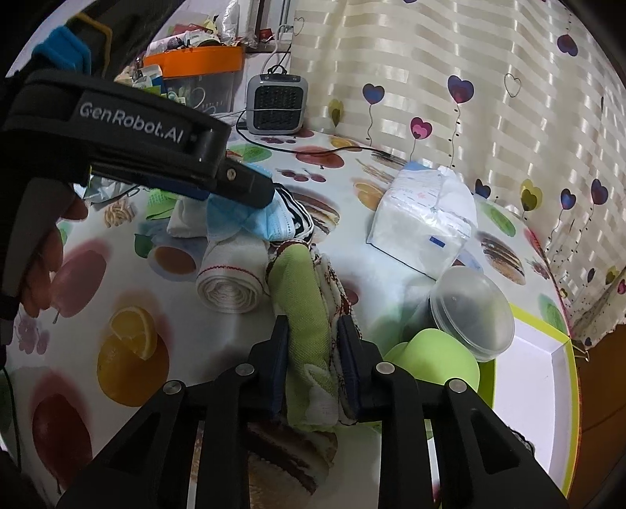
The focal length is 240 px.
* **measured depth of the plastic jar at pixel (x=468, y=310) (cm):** 12.2
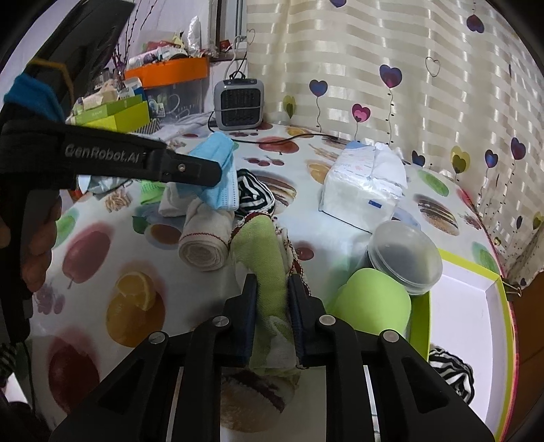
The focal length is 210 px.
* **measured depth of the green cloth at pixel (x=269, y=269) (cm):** 11.4
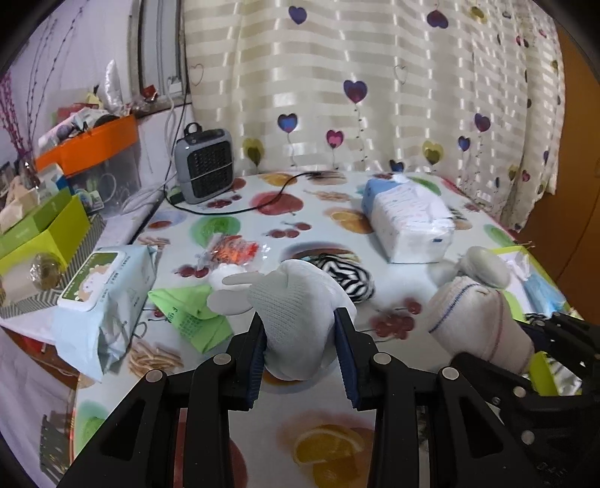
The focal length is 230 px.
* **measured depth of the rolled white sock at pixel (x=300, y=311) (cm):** 9.6
